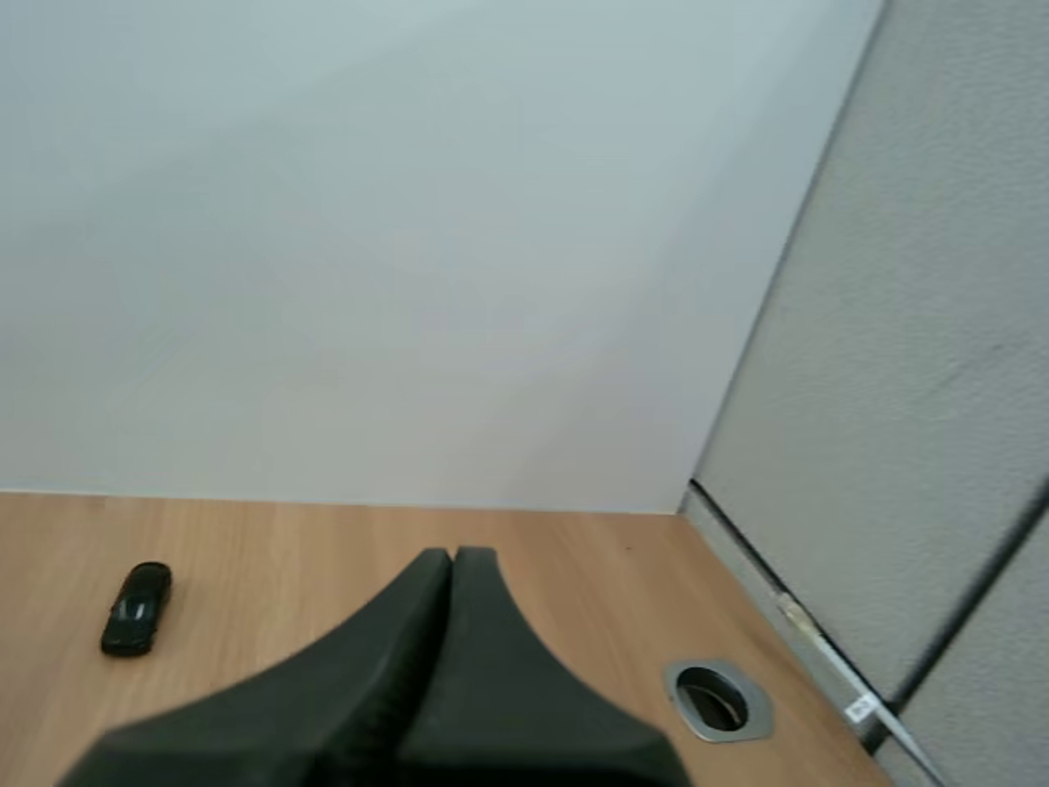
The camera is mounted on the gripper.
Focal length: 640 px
How long is the car at its longest point? Use a full sentence. Answer: Measured end to end, the car is approximately 2.5 inches.
Width across the car, please. Use a full sentence. Answer: Measured across, the car comes to 1.1 inches.
What is the distance between the camera and the car? Use a full sentence. Answer: The distance between the camera and the car comes out to 15.5 inches.
